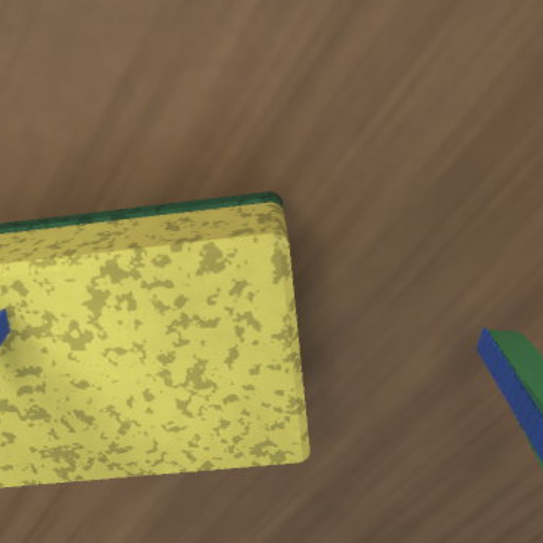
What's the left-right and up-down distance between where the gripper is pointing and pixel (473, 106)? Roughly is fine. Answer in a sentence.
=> Correction is 2in right and 2in up.
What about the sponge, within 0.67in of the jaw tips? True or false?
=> False
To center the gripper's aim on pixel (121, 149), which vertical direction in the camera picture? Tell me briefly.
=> Up from the camera's view.
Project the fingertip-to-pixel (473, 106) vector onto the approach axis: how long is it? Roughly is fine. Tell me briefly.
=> 1in or so.
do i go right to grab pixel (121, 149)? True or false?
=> False
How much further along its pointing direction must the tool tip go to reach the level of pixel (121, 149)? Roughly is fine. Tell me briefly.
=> Around 1in forward.
